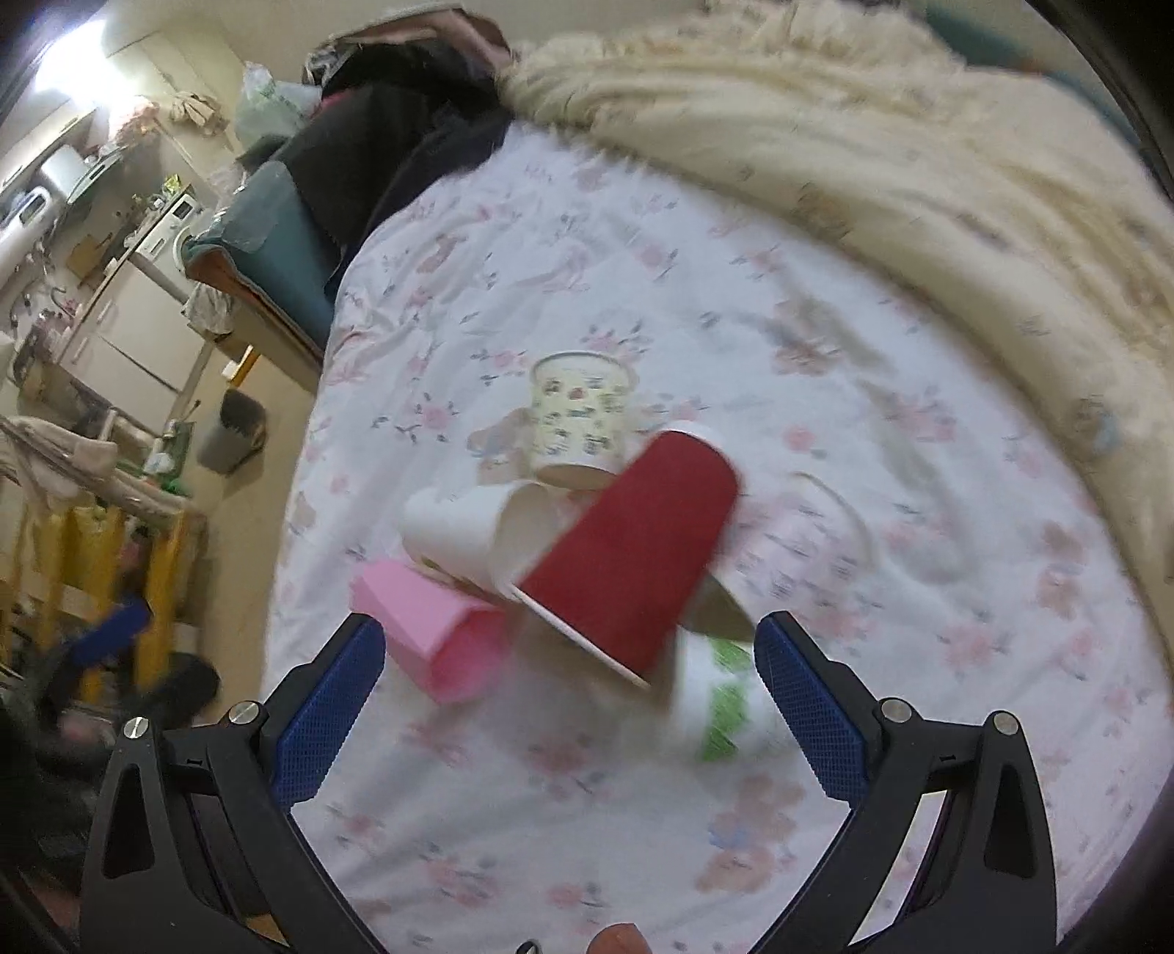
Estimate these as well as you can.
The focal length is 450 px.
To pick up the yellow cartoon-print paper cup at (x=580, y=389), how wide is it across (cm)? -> 5.8 cm
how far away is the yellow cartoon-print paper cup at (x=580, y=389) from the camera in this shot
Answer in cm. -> 26.2 cm
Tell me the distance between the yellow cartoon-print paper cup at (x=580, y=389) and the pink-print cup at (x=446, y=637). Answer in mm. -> 159 mm
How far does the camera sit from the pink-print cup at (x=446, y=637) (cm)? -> 22.5 cm
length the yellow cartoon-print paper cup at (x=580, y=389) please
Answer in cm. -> 8.4 cm
